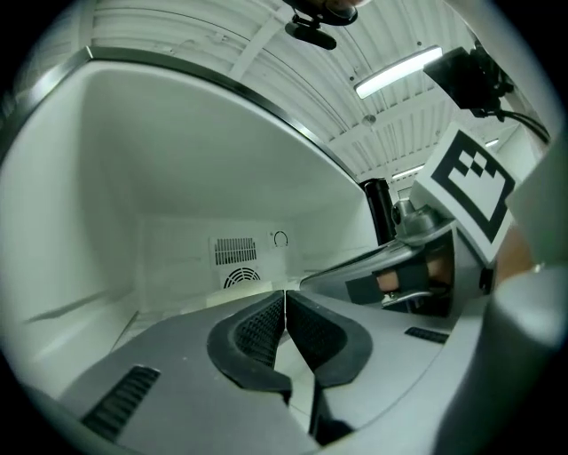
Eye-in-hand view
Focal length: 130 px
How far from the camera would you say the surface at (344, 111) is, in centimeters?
212 cm

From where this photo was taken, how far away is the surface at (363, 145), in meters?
3.16 m

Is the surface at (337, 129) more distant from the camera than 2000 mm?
yes

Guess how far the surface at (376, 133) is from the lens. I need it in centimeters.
268 cm

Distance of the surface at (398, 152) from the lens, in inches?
133 in

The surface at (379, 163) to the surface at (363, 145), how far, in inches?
63 in

